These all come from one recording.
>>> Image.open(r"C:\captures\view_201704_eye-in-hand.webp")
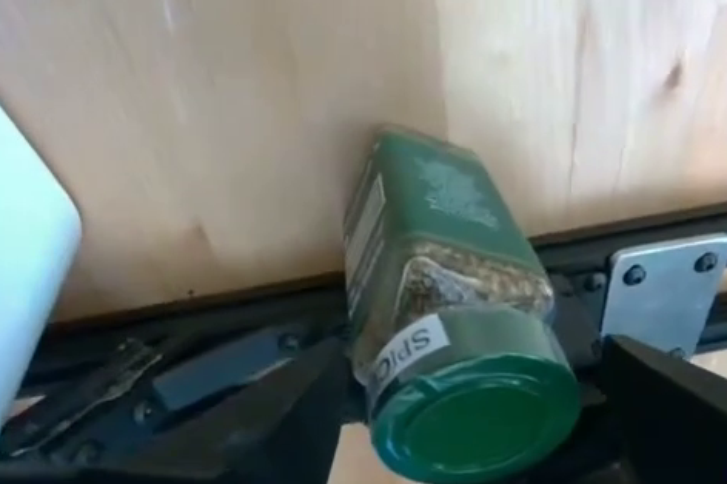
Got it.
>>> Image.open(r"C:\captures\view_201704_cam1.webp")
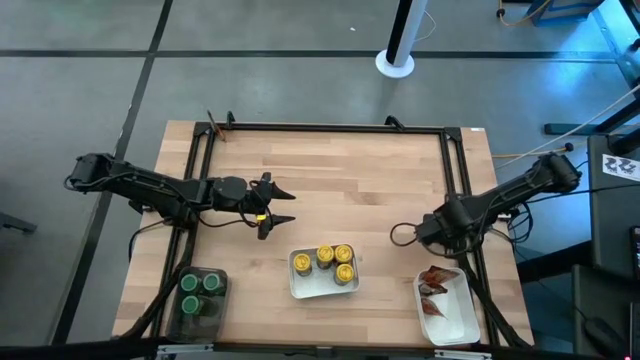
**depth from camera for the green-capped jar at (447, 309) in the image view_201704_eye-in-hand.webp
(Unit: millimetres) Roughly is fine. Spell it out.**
one hundred three millimetres

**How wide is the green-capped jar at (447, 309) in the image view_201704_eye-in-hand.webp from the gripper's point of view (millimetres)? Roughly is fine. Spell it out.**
forty-nine millimetres

